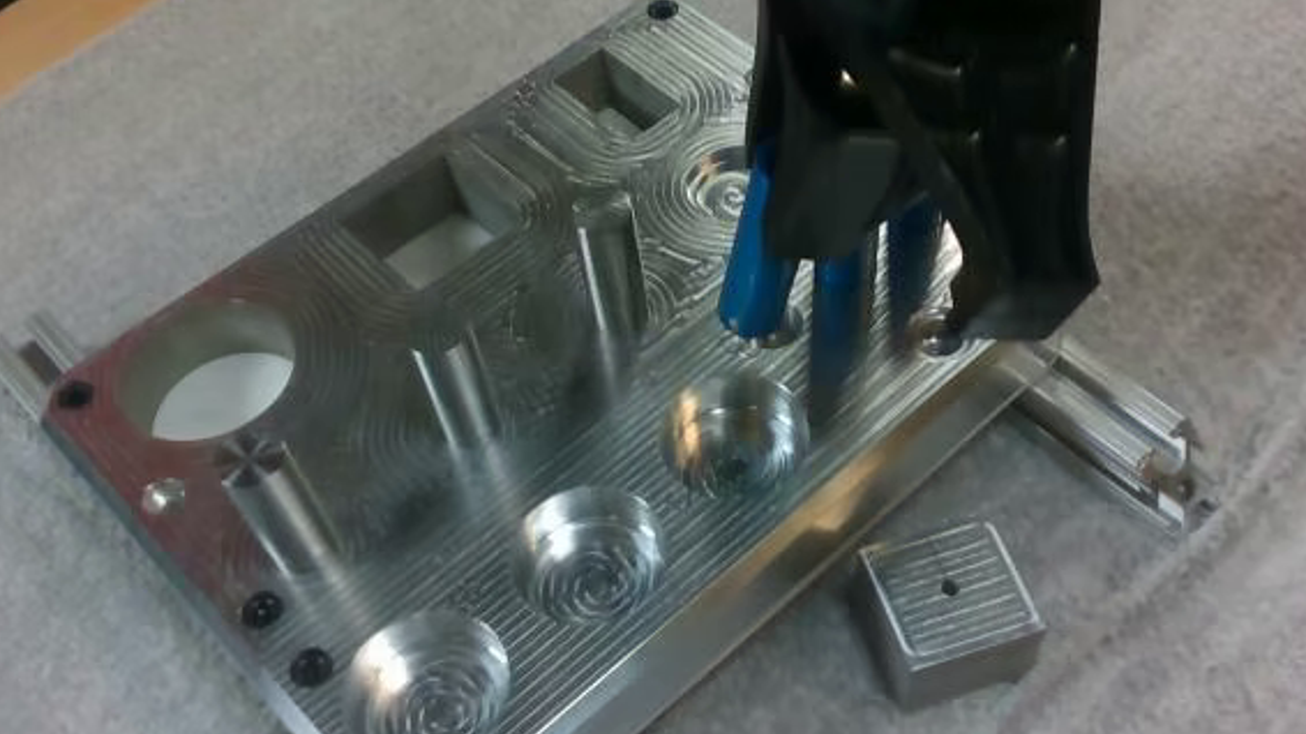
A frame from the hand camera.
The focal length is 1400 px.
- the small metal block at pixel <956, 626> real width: 46 mm
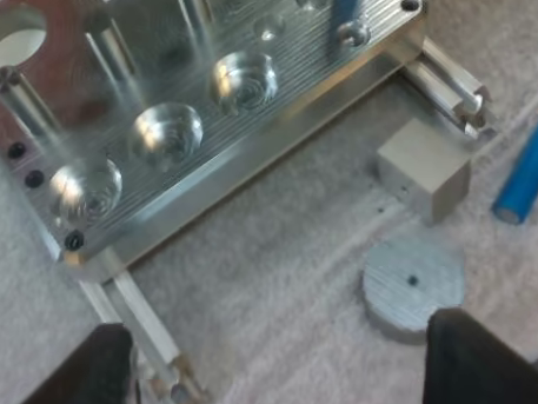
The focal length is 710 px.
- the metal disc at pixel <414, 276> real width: 49 mm
